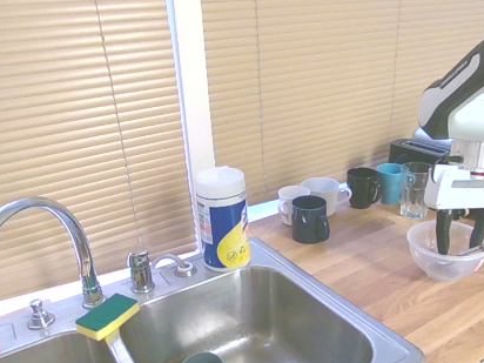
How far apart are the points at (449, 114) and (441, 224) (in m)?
0.24
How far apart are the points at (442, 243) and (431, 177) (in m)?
0.14
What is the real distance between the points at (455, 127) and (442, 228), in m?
0.21
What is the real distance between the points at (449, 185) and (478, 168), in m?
0.07
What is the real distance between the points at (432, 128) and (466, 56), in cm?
14.0
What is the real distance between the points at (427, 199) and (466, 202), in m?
0.08
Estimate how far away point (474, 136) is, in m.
0.77
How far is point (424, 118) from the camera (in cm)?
77.2
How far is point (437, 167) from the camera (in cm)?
83.8
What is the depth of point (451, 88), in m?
0.69
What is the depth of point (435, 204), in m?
0.84
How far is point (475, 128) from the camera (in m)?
0.75
